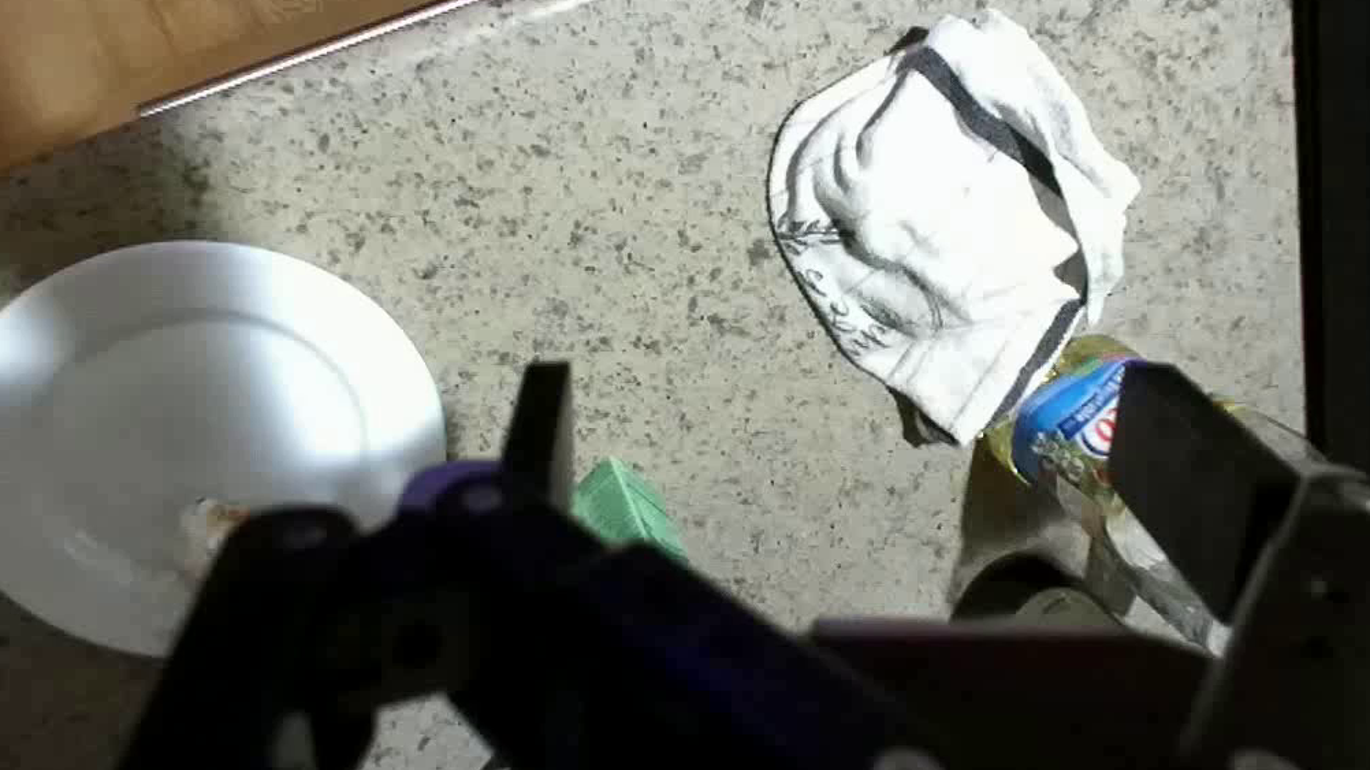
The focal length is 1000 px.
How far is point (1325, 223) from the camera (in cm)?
61.2
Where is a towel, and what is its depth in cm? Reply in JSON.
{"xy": [950, 192], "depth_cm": 50.0}
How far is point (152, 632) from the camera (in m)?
0.502
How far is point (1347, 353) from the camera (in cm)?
63.4
